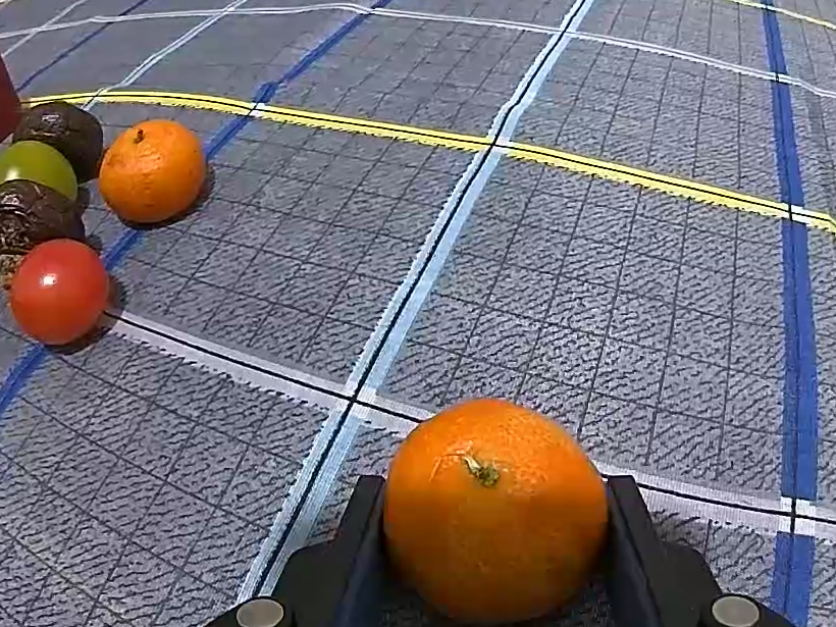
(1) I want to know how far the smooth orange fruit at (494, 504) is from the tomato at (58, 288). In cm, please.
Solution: I get 13.2 cm.
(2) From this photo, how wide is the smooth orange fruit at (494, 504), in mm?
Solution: I'd estimate 38 mm.
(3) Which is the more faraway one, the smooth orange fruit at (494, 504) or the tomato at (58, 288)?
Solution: The tomato.
